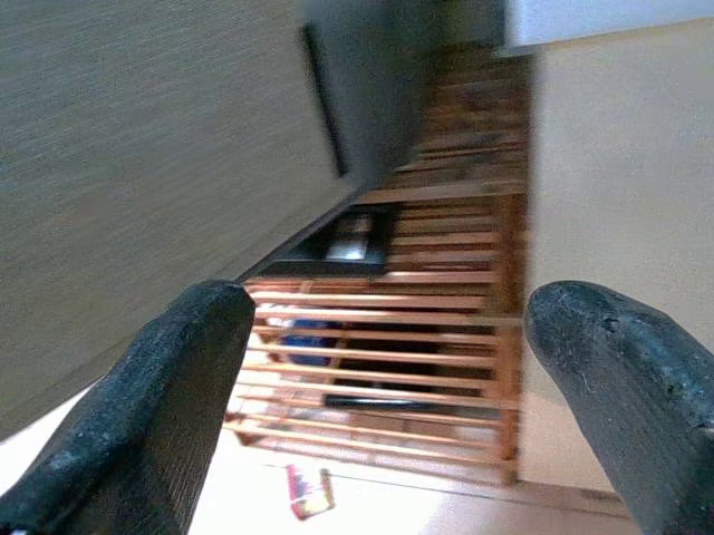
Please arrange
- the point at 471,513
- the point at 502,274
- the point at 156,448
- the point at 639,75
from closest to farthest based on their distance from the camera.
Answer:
the point at 156,448 → the point at 639,75 → the point at 502,274 → the point at 471,513

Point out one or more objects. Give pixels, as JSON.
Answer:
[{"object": "wooden slatted rack", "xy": [391, 302]}]

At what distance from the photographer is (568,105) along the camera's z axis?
336mm

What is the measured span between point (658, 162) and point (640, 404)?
0.360 m

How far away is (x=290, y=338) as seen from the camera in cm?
85.0

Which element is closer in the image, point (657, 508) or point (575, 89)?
point (657, 508)

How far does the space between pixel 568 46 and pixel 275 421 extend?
0.874m

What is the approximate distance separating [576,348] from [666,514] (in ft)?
0.093

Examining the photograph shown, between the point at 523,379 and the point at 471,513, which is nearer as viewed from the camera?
the point at 523,379

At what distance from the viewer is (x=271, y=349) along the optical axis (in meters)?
0.842

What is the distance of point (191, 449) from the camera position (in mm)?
72

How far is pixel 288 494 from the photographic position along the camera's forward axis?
0.886 metres

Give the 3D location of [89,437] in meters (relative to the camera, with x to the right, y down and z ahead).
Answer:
(-0.034, 0.022, 0.057)

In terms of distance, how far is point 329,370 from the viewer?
81.7 centimetres

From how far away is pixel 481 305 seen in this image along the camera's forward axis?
0.603 m

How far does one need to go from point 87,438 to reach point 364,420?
0.938 meters

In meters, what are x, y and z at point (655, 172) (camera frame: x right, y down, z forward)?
(0.239, -0.072, 0.359)

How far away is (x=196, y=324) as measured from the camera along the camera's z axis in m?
0.076
